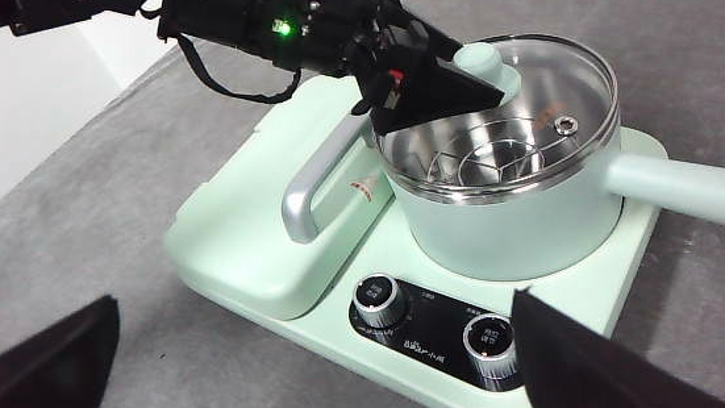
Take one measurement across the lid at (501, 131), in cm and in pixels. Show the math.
Actual span ≈ 14.9 cm
Edge pixels: (428, 198), (590, 52)
Span in the image = sqrt((590 - 428)^2 + (198 - 52)^2) = 218 px
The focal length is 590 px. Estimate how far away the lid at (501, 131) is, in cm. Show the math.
Depth = focal length * actual span / span in the image = 590 * 14.9 / 218 = 40.3 cm
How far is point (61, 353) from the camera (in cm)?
9.8
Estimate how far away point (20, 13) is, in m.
0.307
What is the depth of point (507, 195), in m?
0.348
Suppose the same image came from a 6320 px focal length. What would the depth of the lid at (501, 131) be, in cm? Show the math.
Depth = focal length * actual span / span in the image = 6320 * 14.9 / 218 = 432.0 cm
